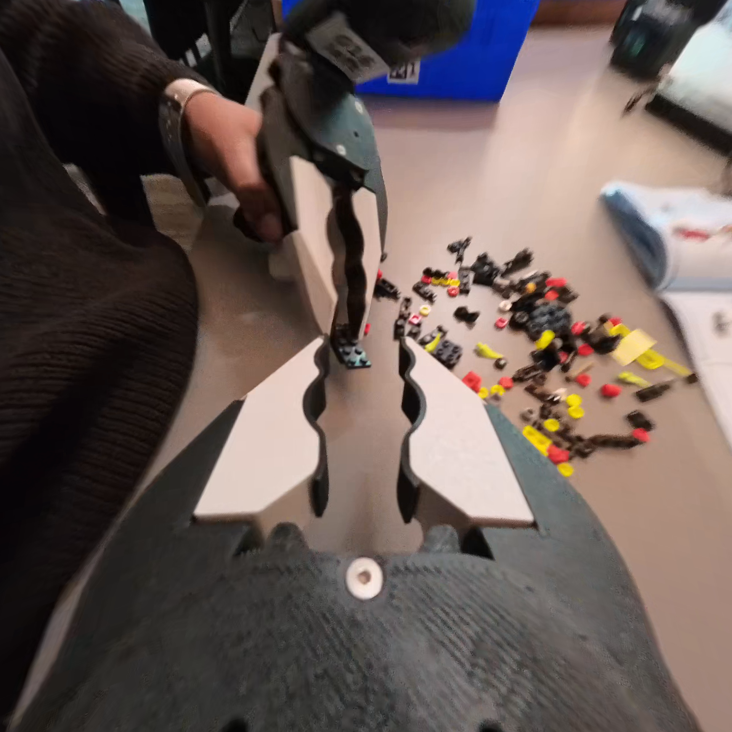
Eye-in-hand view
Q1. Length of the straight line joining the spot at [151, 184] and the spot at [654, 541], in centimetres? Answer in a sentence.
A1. A string stretched from the spot at [151, 184] to the spot at [654, 541] would measure 192.8 cm.

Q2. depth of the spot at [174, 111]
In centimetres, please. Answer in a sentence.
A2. The distance from the camera to the spot at [174, 111] is 21.5 cm.

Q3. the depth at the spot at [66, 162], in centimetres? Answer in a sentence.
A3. The camera's distance to the spot at [66, 162] comes out to 27.2 cm.

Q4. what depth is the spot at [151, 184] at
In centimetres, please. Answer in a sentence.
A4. From the lens, the spot at [151, 184] is about 141.0 cm away.

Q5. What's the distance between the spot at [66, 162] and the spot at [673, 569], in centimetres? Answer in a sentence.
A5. Measured point to point, the spot at [66, 162] and the spot at [673, 569] are 52.8 cm apart.

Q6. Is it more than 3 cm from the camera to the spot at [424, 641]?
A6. Yes

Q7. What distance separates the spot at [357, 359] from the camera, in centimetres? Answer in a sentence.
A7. The camera sees the spot at [357, 359] at a depth of 18.5 cm.

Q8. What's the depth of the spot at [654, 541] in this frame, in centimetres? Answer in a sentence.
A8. The spot at [654, 541] appears at a camera distance of 16.9 cm.

